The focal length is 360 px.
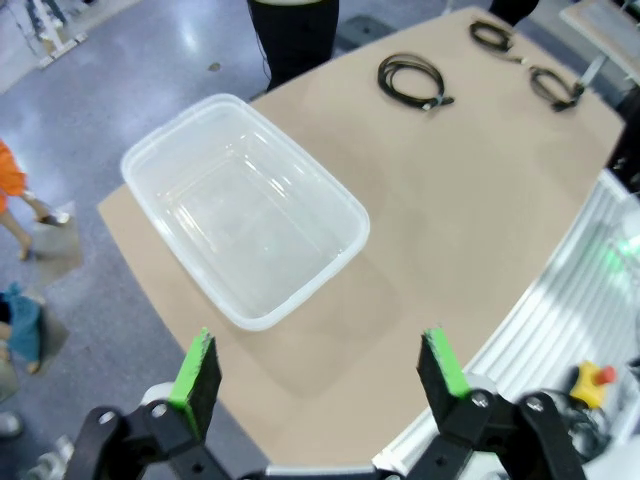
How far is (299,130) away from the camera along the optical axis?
0.64 metres

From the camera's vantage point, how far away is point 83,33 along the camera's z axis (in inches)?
88.30

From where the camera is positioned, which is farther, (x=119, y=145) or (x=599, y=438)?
(x=119, y=145)

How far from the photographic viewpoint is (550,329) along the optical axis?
655 millimetres

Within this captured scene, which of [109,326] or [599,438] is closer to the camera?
[599,438]

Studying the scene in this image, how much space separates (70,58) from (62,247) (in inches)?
68.88

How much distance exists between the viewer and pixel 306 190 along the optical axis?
1.682ft

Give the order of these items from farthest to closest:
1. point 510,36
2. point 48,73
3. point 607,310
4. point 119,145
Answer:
1. point 48,73
2. point 119,145
3. point 510,36
4. point 607,310

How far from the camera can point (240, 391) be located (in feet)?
1.50

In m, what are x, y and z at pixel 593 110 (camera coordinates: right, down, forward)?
(0.760, -0.378, 0.744)

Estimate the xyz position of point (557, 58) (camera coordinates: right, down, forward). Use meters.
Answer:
(1.906, -1.507, 2.161)

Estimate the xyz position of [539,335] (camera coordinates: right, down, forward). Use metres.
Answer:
(0.465, 0.185, 0.651)

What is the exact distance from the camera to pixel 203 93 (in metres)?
1.90

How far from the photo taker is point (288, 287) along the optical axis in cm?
51.6

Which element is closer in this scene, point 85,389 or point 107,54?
point 85,389

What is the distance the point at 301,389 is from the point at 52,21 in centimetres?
331.0

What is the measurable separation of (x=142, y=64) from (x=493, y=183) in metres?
2.33

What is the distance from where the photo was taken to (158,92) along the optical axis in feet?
6.24

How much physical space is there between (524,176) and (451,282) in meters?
0.29

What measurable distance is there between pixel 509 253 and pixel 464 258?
0.09 metres

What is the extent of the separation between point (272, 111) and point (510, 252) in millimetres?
502

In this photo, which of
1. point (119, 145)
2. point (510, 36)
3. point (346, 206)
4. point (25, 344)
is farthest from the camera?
point (119, 145)

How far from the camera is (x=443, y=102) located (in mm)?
679
